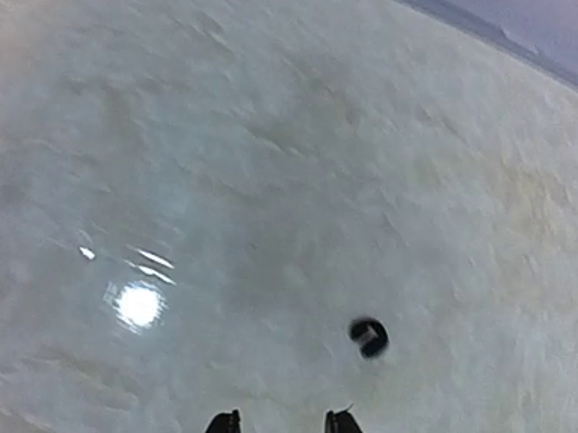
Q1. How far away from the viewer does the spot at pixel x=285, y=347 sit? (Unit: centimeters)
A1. About 31.8 cm

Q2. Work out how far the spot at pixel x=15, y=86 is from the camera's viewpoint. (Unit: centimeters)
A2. About 32.4 cm

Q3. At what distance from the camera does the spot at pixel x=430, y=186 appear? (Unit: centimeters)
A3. About 38.4 cm

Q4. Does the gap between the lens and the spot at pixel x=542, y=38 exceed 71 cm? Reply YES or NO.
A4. NO

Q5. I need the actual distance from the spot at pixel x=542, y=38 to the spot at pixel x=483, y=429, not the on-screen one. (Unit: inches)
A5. About 15.4 in

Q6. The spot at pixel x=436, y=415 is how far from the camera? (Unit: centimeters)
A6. About 32.7 cm

